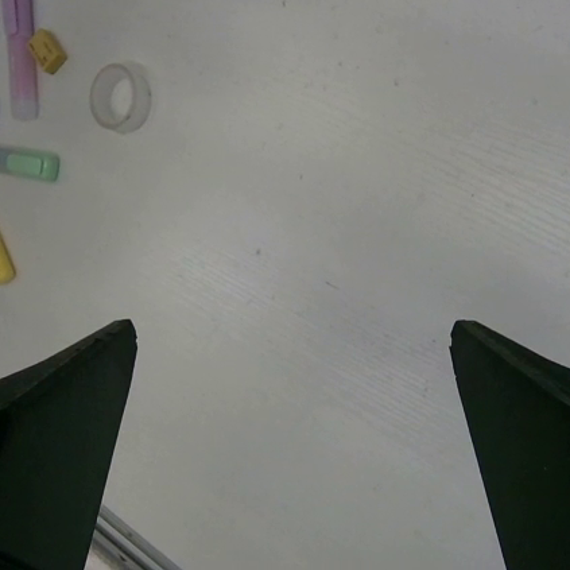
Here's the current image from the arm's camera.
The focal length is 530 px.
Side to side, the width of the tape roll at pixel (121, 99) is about fifty-two millimetres.
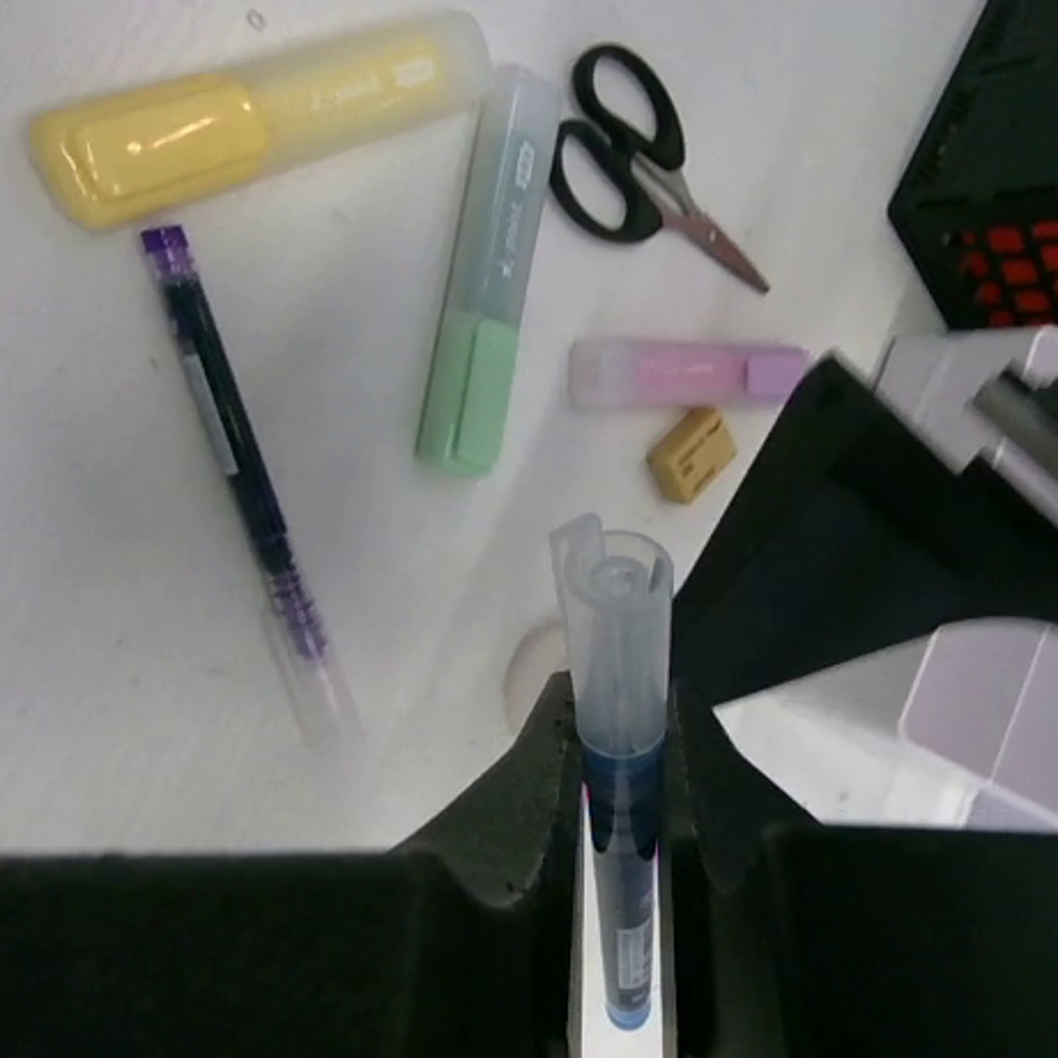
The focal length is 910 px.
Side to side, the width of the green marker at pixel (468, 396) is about twenty-two millimetres.
